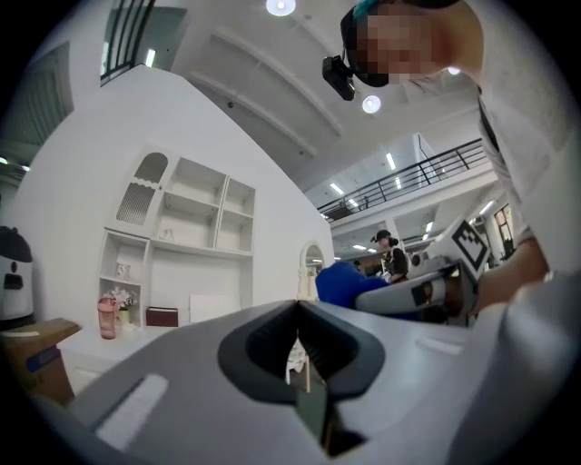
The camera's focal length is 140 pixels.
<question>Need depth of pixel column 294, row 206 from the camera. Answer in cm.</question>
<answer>197.1 cm</answer>
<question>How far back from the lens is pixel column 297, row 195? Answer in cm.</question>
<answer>209.6 cm</answer>
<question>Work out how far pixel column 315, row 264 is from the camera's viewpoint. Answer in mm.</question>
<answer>1977 mm</answer>
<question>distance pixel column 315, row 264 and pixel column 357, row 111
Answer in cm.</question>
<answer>493.3 cm</answer>
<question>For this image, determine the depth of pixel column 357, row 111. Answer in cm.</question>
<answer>333.0 cm</answer>
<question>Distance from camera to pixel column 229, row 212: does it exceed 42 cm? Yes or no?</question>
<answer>yes</answer>
